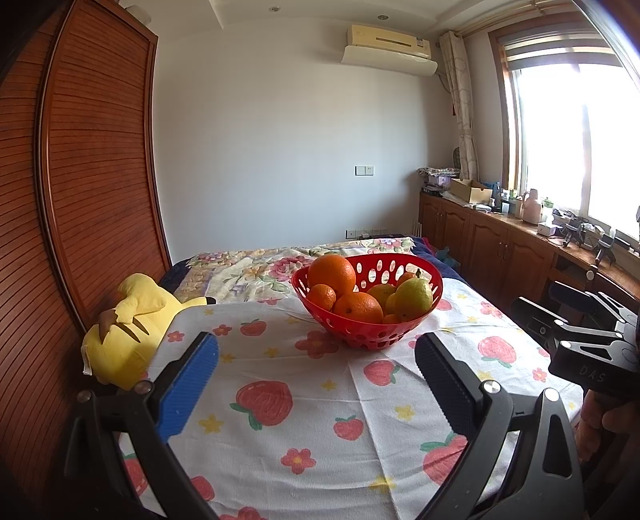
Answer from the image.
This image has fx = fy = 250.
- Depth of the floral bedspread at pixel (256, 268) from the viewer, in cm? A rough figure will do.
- 128cm
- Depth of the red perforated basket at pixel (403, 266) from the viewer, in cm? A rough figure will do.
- 46cm
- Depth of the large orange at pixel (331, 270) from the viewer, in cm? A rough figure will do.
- 38cm
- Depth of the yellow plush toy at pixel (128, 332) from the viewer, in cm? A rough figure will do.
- 46cm
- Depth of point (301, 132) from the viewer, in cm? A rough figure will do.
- 187cm
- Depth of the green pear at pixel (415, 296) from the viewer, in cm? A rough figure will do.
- 32cm
